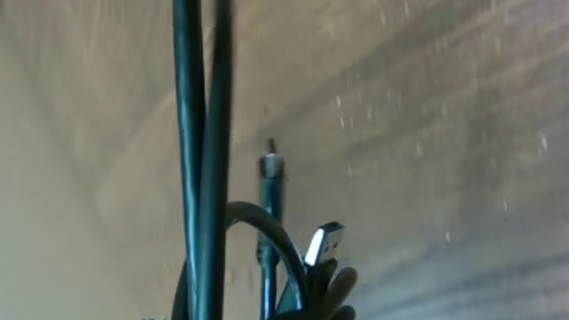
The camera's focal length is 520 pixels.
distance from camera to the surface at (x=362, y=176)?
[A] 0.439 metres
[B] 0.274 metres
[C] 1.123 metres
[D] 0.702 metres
[B]
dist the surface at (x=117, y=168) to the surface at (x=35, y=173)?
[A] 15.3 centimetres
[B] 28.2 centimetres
[B]
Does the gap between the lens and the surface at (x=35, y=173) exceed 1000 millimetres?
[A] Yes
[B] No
[B]
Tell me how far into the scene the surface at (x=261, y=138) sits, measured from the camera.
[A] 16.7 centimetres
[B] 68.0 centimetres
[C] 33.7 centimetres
[C]
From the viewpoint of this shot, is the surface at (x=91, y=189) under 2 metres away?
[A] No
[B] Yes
[B]
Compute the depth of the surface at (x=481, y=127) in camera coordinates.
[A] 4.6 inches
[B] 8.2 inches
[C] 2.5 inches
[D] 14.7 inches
[B]
